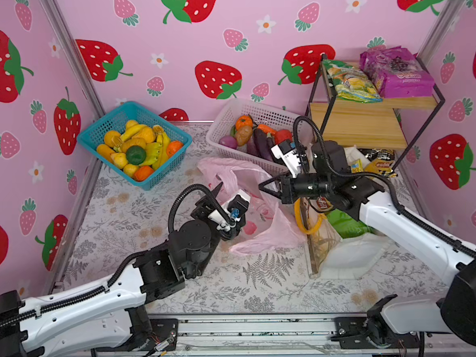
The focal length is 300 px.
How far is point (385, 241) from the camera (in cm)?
91.8
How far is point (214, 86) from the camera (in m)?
1.151
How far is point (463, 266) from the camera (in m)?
0.430
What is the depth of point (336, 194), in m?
0.608
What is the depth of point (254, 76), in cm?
111.6
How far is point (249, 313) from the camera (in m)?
0.795
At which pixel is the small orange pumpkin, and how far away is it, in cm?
(243, 120), 117.5 cm
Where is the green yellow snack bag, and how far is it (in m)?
(351, 84), 0.800 m
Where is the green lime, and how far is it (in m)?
(136, 155), 1.011 m
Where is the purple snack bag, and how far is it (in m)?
(397, 72), 0.789 m
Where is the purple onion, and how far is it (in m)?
(229, 141), 1.113 m
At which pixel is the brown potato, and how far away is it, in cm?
(244, 133), 111.5 cm
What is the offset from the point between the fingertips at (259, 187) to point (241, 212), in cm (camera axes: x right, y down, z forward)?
-5.3, 2.4, -20.6
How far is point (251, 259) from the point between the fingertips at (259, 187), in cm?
25.9
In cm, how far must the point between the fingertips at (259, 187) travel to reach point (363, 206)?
27.3
